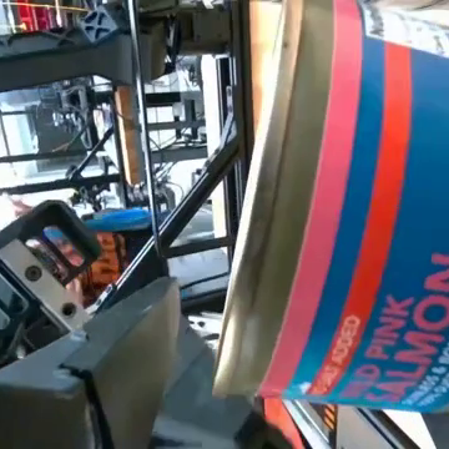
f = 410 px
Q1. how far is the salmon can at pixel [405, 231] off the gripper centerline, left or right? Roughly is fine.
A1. Right 11 mm.

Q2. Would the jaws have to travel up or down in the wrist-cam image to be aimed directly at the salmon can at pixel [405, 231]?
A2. Up.

